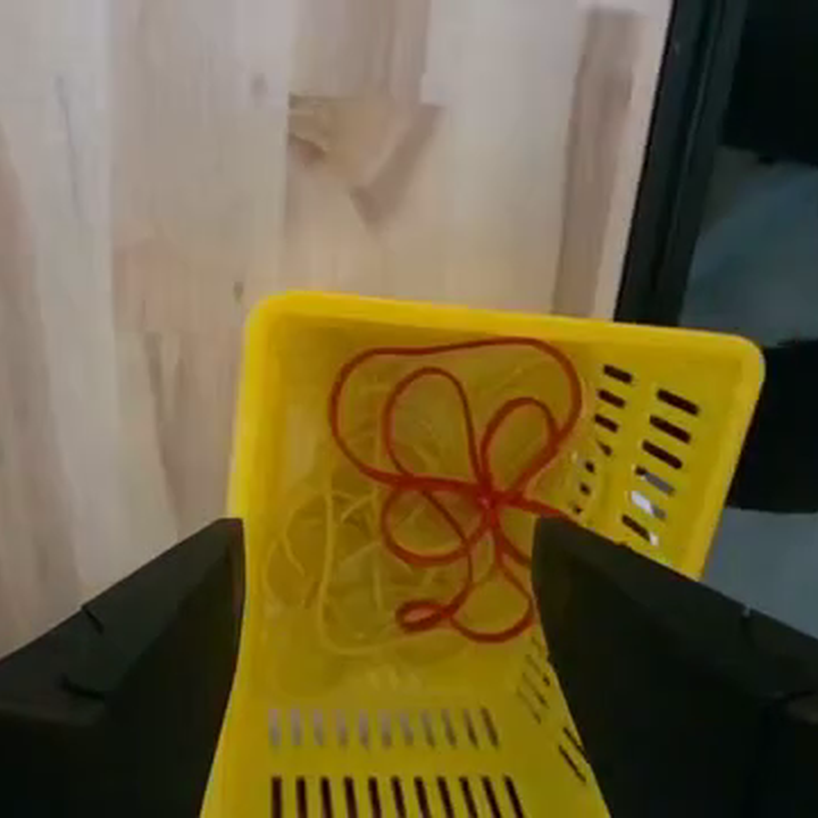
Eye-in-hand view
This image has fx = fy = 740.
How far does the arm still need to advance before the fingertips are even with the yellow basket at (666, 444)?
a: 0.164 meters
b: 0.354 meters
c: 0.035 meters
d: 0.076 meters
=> d
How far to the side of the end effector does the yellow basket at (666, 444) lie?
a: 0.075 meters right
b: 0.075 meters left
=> a
